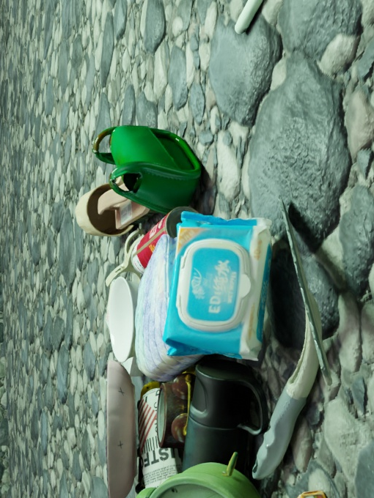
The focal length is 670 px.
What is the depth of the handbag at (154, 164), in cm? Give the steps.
Opposite edges: (95, 156), (197, 156)
Real span parallel to the image plane ≈ 12.7 cm
Span in pixels = 197 - 95 = 102 px
Depth = focal length × real span / span in pixels = 670 × 12.7 / 102 = 83.4 cm
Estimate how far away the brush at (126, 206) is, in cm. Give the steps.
Opposite edges: (100, 195), (142, 217)
Real span parallel to the image plane ≈ 6.9 cm
Span in pixels = √((142 - 100)² + (217 - 195)²) = 47 px
Depth = focal length × real span / span in pixels = 670 × 6.9 / 47 = 98.4 cm
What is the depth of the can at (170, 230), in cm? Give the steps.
Opposite edges: (188, 207), (134, 268)
Real span parallel to the image plane ≈ 10.2 cm
Span in pixels = √((188 - 134)² + (268 - 207)²) = 81 px
Depth = focal length × real span / span in pixels = 670 × 10.2 / 81 = 84.4 cm
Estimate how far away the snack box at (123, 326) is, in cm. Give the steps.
Opposite edges: (123, 277), (130, 375)
Real span parallel to the image plane ≈ 15.5 cm
Span in pixels = √((130 - 123)² + (375 - 277)²) = 98 px
Depth = focal length × real span / span in pixels = 670 × 15.5 / 98 = 106.0 cm
